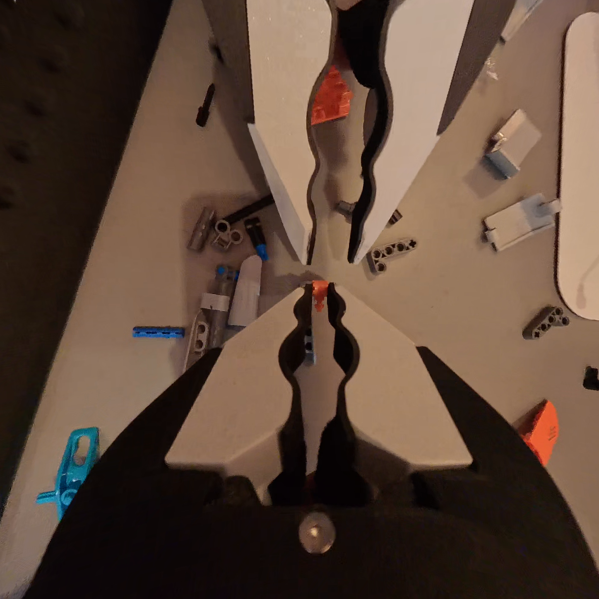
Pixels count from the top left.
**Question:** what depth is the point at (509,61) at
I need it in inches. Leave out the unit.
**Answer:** 8.5

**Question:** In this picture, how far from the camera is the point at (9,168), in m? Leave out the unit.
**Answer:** 0.147

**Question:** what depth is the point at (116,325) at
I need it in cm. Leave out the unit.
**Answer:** 16.6

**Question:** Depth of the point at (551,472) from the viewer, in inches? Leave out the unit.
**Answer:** 7.7

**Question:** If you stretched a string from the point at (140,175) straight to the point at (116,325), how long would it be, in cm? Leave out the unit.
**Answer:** 7.9

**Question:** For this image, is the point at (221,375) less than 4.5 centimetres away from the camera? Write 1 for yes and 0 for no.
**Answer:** 0

